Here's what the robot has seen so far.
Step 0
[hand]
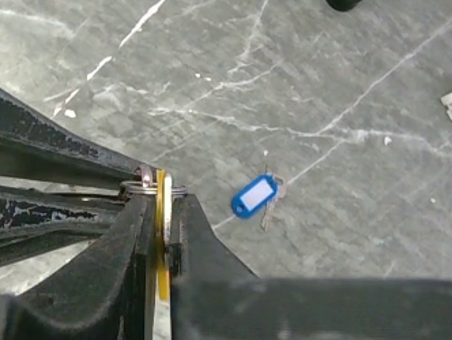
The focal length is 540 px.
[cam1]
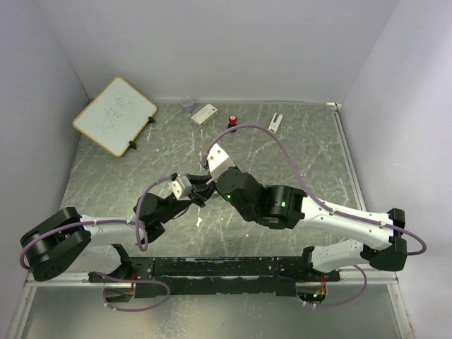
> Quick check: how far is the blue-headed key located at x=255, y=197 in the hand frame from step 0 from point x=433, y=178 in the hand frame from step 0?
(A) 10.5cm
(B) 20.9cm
B
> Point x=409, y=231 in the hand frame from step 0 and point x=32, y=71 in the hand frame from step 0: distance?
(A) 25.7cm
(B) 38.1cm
B
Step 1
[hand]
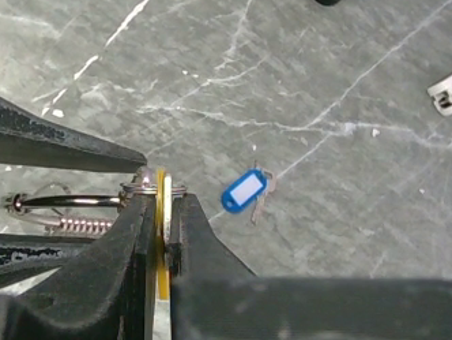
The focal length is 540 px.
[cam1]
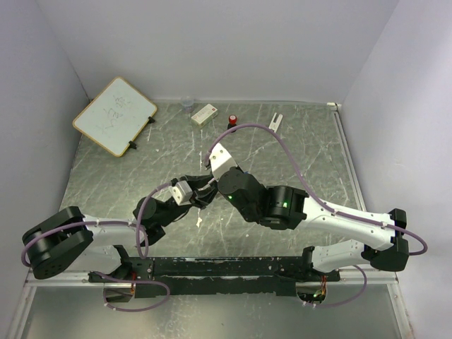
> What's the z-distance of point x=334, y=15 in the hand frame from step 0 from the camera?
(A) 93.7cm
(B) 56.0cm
B
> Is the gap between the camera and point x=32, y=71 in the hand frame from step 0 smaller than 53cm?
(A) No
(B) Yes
B
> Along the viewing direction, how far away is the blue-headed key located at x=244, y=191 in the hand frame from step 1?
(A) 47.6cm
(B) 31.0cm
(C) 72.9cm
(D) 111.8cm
A
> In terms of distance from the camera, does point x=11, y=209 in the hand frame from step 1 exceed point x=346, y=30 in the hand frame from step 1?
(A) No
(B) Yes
A
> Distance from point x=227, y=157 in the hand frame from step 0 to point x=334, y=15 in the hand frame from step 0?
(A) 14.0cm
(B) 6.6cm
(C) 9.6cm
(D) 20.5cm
D
